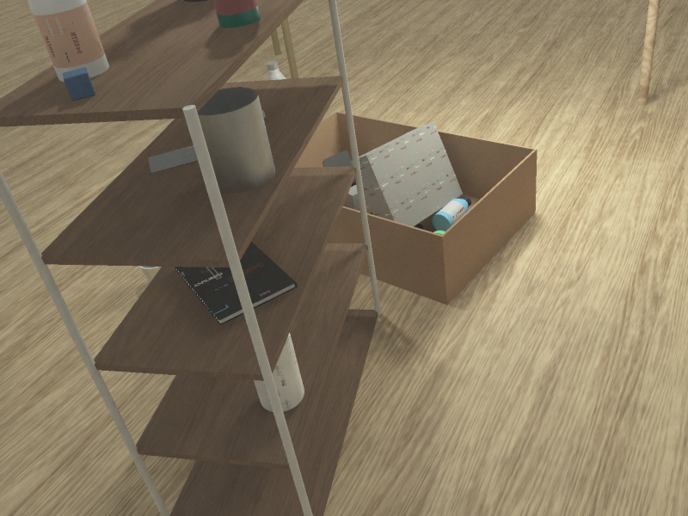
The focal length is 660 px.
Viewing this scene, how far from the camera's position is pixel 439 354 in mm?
1251

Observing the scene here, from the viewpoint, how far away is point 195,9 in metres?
0.892

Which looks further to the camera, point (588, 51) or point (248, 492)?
point (588, 51)

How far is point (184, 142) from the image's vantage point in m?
0.952

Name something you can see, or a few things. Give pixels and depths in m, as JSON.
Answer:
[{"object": "book", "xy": [223, 288], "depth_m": 0.916}, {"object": "block", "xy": [78, 83], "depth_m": 0.641}, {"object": "mug", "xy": [236, 139], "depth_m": 0.763}, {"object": "bottle", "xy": [451, 213], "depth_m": 1.557}]

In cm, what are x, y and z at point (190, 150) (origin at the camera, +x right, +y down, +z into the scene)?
(-21.4, -14.9, 92.2)

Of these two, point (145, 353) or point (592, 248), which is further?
point (592, 248)

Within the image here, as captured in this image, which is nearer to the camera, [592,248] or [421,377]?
[421,377]

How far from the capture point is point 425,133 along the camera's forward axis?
5.221 feet

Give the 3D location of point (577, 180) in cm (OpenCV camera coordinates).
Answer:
(59.8, -19.9, 169.3)

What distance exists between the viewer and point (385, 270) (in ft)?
4.705

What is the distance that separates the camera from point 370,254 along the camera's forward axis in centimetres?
128.3

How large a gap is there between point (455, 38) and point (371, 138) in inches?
46.17

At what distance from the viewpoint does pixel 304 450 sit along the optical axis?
110.0 cm

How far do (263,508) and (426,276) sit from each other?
569 millimetres

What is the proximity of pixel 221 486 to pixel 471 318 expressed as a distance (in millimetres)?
575

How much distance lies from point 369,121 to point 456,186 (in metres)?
0.317

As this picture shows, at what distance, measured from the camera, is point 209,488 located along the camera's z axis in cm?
106.5
